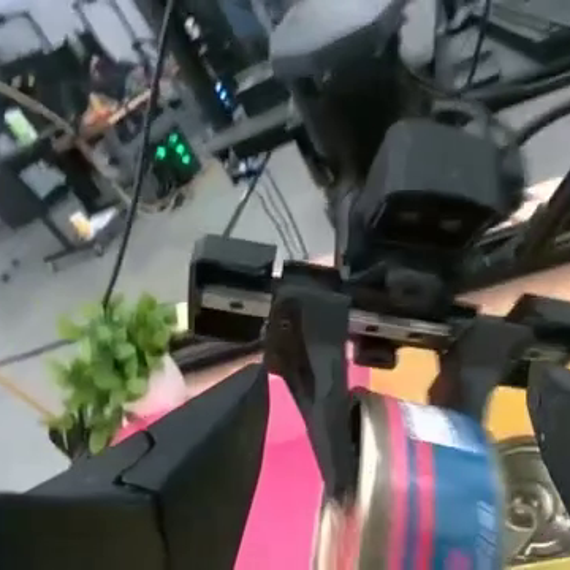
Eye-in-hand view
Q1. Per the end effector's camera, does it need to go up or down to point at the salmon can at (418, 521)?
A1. down

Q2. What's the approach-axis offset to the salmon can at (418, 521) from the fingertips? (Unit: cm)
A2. 1.6

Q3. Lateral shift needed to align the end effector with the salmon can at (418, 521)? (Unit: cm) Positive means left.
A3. -0.9

